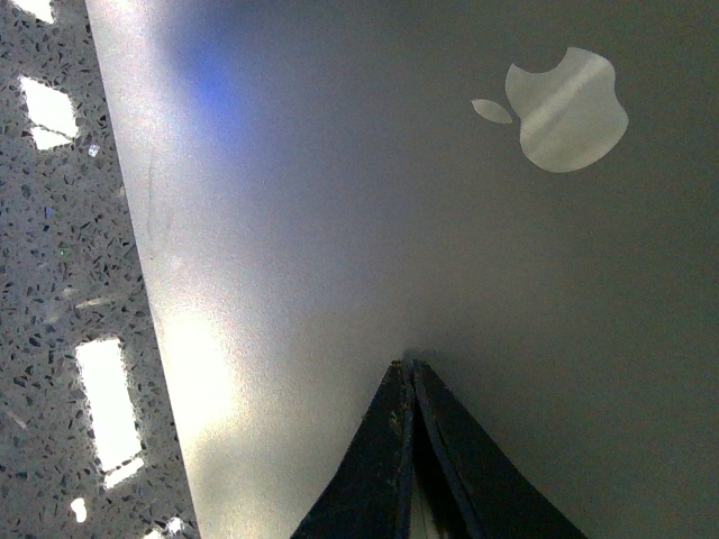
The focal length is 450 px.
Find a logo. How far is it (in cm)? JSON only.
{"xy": [562, 107], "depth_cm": 10.9}
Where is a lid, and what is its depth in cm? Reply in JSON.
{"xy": [338, 225], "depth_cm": 10.6}
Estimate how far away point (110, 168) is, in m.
0.115
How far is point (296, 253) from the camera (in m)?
0.105
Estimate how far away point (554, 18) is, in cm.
11.1
